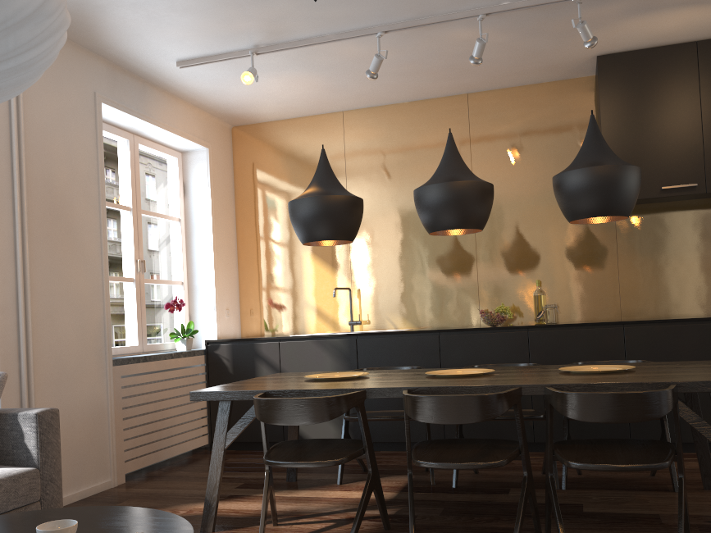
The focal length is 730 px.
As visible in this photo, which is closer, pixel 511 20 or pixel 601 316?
pixel 511 20

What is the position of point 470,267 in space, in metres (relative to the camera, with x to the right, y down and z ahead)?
(0.93, 0.01, 5.91)

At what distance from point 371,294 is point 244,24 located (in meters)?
2.55

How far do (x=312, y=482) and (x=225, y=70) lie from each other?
2.89 metres

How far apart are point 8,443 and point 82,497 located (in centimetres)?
118

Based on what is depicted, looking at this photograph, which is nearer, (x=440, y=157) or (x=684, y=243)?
(x=684, y=243)

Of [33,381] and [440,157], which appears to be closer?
[33,381]

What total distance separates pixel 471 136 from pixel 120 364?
10.7ft

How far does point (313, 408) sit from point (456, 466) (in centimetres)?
63

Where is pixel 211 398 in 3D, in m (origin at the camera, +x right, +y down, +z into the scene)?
(-0.69, 0.64, 3.47)

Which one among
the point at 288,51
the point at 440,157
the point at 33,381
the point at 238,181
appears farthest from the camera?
the point at 238,181

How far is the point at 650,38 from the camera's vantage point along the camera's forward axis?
16.4 feet

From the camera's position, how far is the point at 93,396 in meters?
4.46

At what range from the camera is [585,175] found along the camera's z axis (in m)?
3.39

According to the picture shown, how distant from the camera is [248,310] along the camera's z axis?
21.2 ft

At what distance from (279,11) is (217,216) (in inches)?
92.6

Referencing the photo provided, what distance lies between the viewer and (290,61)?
199 inches

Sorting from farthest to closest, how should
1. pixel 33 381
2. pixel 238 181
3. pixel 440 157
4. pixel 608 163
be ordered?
pixel 238 181
pixel 440 157
pixel 33 381
pixel 608 163

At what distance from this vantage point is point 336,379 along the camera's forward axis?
378cm

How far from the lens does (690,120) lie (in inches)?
199

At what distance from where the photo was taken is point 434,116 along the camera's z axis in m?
6.07

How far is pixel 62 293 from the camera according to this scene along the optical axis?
4277mm

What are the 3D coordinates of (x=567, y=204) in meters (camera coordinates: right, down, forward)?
(1.01, -0.29, 3.49)
